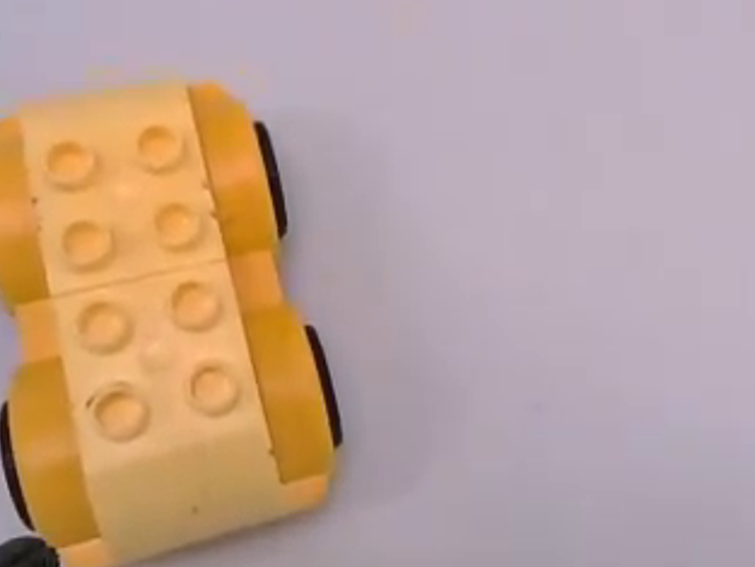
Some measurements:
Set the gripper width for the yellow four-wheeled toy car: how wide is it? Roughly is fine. Around 51 mm across.
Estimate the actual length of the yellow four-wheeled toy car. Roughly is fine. Around 89 mm long.
